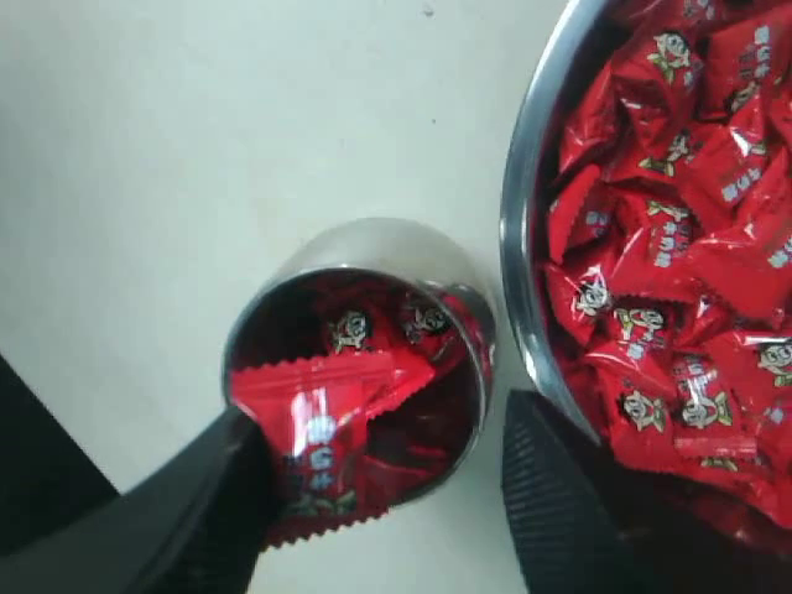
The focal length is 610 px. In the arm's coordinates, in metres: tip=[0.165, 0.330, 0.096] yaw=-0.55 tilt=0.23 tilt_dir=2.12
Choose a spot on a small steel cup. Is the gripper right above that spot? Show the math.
Small steel cup: pixel (400, 253)
Where the gripper would land: (391, 433)
Gap right in the picture ≈ -0.008 m
Gap up in the picture ≈ 0.024 m
Picture right, in the arm's axes = (cos(yaw), sin(yaw)) = (cos(-0.55), sin(-0.55)) = (0.853, -0.523)
Picture up, in the arm's axes = (-sin(yaw), cos(yaw)) = (0.523, 0.853)
Move = gap right * picture right + gap up * picture up = -0.008 * (0.853, -0.523) + 0.024 * (0.523, 0.853) = (0.006, 0.025) m
Goal = tip + move = (0.165, 0.330) + (0.006, 0.025) = (0.171, 0.355) m
Length of the move = sqrt(0.006^2 + 0.025^2) = 0.026 m
Lined up (within 0.02 m)? 0.026 >= 0.02, so no
